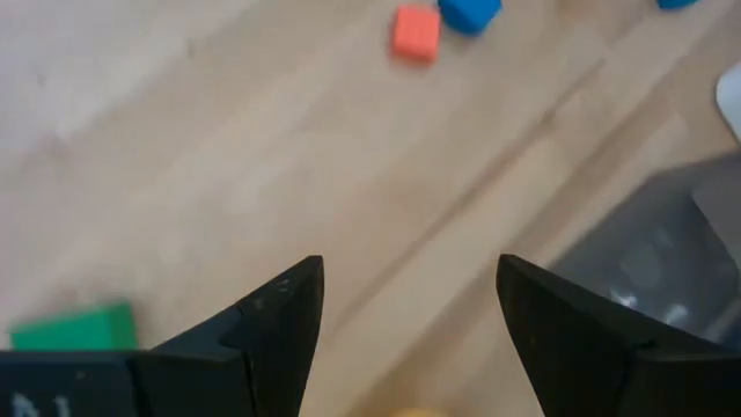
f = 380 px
Prompt: Viewing this photo the right way up, on which side of the red block located at <416, 34> does the green block located at <70, 328> appear: left or right?
[A] left
[B] right
Response: [A] left

Prompt: Would pulling the green block located at <70, 328> to the right bring it closer to the centre of the photo?
[A] yes
[B] no
Response: [A] yes

